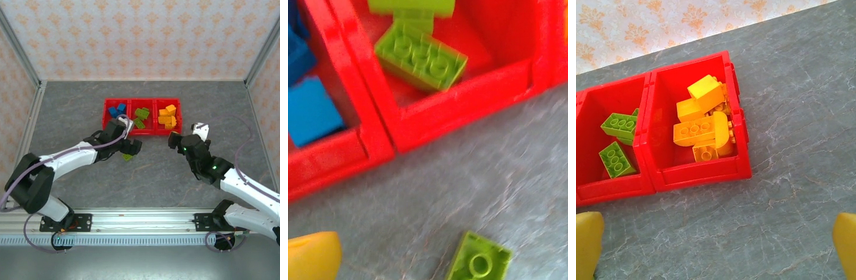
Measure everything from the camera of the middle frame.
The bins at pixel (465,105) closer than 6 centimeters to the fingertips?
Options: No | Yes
No
